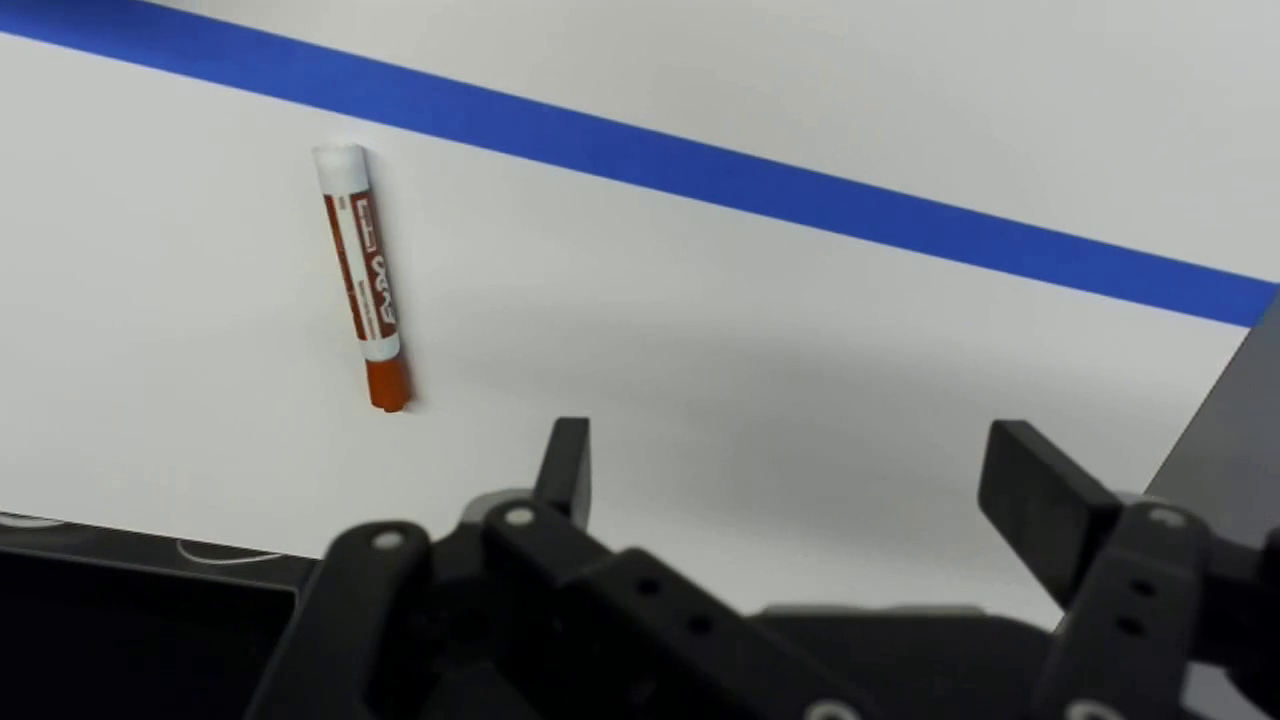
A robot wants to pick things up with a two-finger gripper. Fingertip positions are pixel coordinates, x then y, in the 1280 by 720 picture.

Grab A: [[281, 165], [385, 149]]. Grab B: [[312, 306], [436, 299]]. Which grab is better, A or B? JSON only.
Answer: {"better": "B", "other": "slips"}

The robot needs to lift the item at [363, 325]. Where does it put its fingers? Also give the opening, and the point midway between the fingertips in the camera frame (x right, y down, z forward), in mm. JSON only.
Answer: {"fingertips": [[333, 299], [414, 294]], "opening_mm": 37, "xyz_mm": [-125, -30, 339]}

